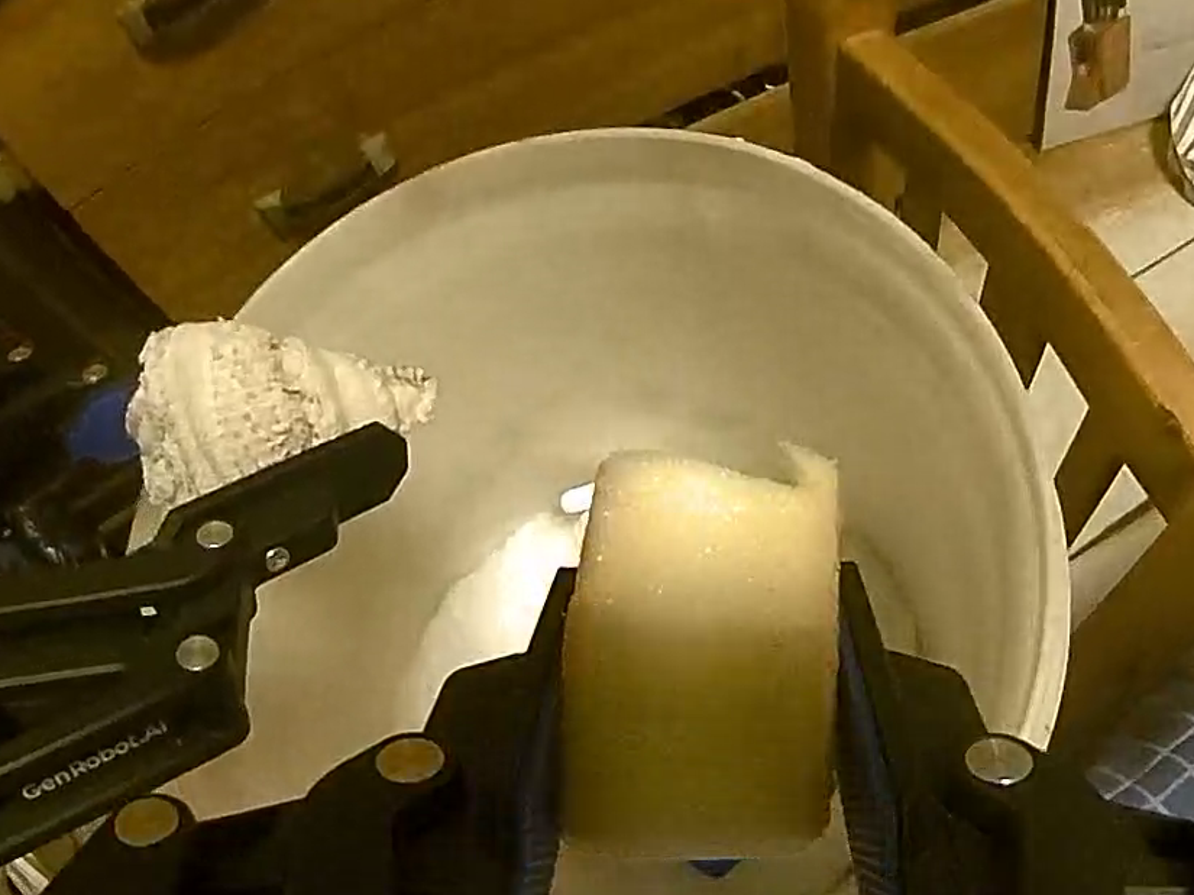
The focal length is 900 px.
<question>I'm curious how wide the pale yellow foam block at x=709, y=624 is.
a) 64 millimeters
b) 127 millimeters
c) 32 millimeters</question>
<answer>c)</answer>
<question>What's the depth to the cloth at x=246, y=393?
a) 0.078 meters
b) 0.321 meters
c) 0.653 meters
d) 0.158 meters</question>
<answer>d)</answer>
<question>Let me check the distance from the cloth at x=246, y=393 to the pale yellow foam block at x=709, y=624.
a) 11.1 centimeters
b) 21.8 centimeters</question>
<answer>a)</answer>
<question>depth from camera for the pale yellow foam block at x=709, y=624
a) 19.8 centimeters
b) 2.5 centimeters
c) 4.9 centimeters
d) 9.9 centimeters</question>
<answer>d)</answer>
